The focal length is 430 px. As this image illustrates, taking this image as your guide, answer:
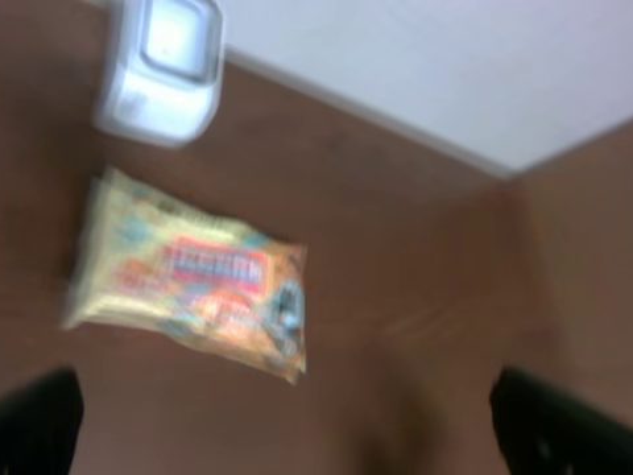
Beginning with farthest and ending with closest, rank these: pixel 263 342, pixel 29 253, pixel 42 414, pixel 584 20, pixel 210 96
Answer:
pixel 584 20, pixel 210 96, pixel 263 342, pixel 29 253, pixel 42 414

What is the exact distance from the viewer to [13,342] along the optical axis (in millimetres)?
283

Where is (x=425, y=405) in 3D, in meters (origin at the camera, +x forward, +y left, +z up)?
(0.546, -0.135, -0.210)

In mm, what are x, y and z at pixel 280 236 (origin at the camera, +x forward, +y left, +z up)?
(475, 41, 1)

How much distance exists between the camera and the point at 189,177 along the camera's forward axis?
16.59 inches

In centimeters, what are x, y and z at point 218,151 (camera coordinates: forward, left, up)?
(45.6, 10.7, 9.3)

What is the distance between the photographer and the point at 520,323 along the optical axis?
77.4 cm

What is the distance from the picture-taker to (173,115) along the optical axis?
38.1 cm

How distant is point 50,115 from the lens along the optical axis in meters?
0.348

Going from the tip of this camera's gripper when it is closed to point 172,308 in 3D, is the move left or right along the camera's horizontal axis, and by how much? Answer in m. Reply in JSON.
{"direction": "left", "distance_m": 0.102}

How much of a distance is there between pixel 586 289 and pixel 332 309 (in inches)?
23.33

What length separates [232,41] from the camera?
49.8 centimetres

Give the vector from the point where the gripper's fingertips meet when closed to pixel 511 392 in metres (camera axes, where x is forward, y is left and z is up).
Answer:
(-0.008, -0.047, 0.004)

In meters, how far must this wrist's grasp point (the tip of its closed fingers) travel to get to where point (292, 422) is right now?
0.350

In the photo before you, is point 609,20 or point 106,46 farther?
point 609,20

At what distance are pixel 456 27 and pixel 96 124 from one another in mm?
429

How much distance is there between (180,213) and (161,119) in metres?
0.093

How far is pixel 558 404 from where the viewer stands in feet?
0.254

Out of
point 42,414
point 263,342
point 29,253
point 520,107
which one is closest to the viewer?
point 42,414

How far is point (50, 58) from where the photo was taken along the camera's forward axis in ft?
1.191

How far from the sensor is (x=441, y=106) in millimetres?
692

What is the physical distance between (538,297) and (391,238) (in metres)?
0.424

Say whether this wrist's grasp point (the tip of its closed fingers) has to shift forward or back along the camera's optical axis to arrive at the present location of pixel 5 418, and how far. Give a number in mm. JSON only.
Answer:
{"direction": "back", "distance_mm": 25}

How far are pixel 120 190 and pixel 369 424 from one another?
0.355 meters

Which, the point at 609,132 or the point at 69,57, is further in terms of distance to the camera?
the point at 609,132

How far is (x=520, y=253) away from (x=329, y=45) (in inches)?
22.55

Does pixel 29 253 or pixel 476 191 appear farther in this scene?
pixel 476 191
